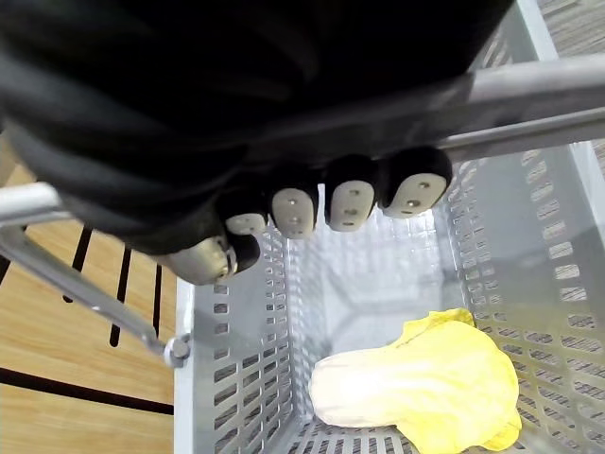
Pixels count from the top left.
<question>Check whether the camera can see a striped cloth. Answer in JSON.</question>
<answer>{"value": false}</answer>
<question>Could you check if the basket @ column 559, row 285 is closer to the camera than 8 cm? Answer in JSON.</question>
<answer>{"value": false}</answer>
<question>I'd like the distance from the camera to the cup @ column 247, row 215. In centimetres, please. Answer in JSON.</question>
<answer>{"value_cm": null}</answer>
